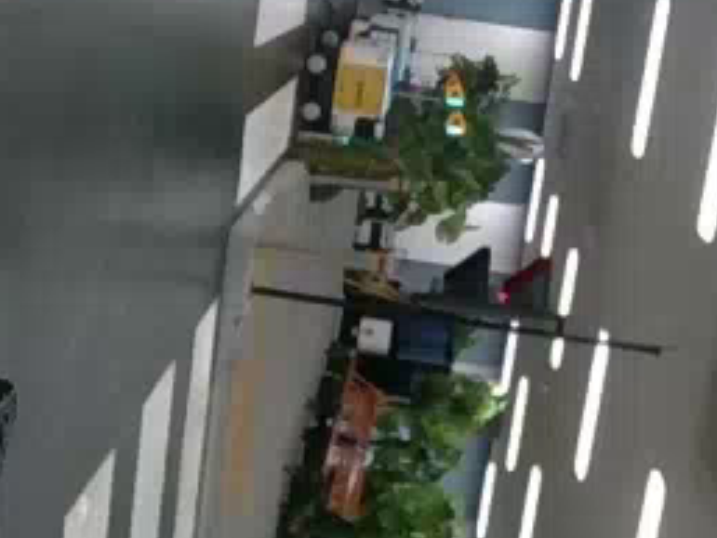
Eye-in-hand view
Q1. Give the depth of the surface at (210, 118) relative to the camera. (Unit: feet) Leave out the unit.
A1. 17.5

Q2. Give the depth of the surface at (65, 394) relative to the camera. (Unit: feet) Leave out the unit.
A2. 12.5

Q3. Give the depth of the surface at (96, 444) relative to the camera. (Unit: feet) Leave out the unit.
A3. 14.1

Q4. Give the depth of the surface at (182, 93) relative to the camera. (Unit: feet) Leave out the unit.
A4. 15.6

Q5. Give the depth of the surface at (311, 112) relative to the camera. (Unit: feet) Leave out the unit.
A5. 27.8

